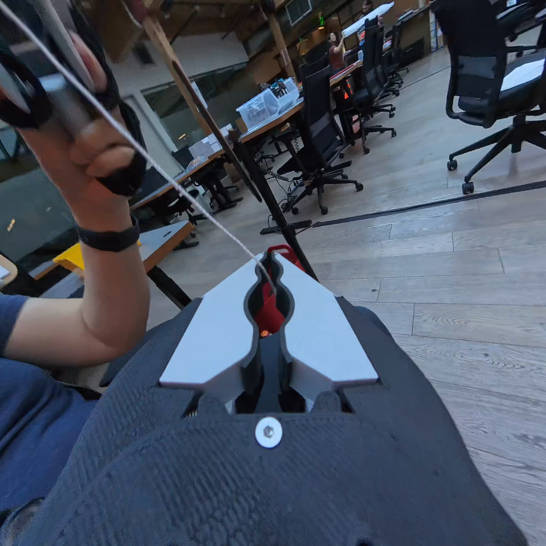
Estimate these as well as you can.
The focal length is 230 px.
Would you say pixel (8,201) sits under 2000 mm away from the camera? no
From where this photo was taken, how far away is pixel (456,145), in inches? around 73.2 in
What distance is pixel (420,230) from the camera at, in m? around 1.321 m
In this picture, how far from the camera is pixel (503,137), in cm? around 128.5 cm
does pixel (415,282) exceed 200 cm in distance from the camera no
